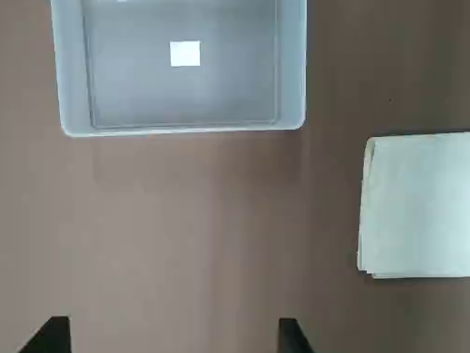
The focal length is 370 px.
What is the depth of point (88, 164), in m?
0.588
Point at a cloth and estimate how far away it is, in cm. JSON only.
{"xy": [429, 206], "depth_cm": 59.5}
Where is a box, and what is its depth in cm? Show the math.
Pixel: (69, 69)
Edge pixels: (55, 56), (305, 56)
Size in the image = 305 - 55 = 250 px
Real size ≈ 32.2 cm
Distance from the camera = focal length × real size / size in the image = 370 × 32.2 / 250 = 47.7 cm
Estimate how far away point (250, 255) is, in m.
0.616
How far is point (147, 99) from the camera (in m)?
0.572
